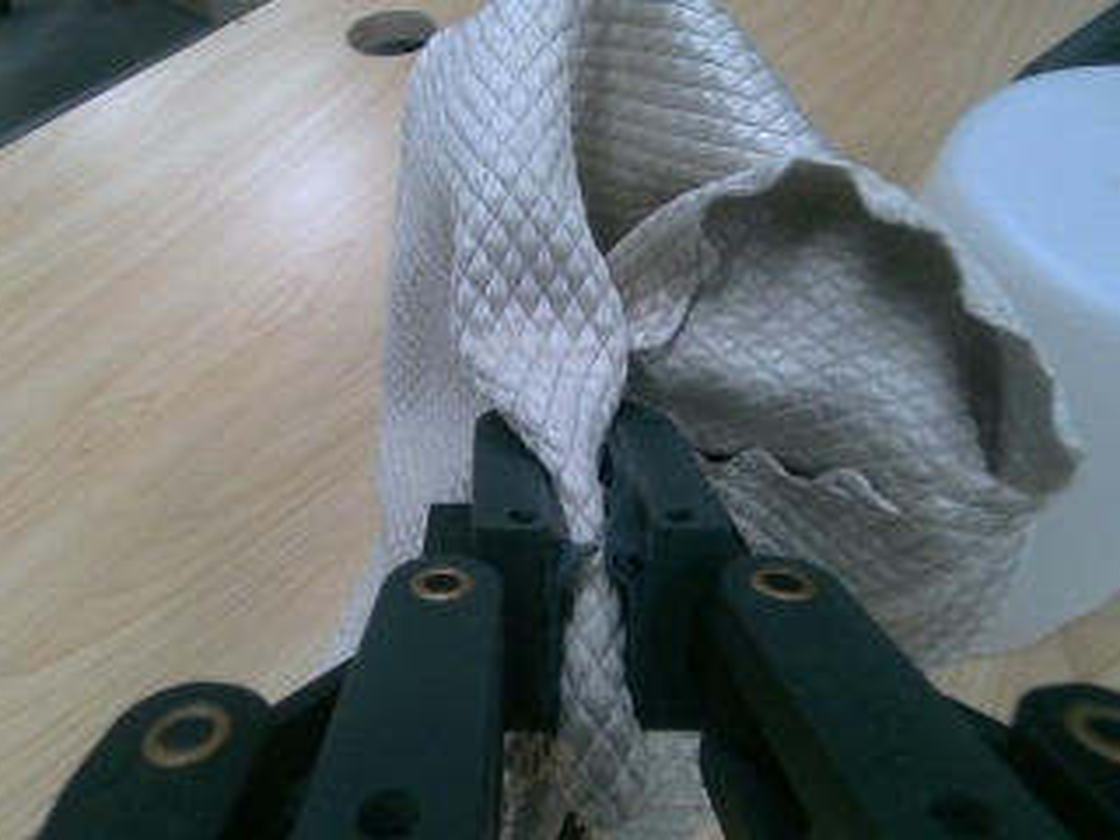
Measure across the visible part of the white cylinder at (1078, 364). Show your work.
Physical span ≈ 12.2 cm
Endpoints: (1078, 71), (1078, 614)
Span in pixels = 614 - 71 = 543 px
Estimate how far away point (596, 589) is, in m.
0.09
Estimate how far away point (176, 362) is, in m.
0.28
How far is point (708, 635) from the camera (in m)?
0.08
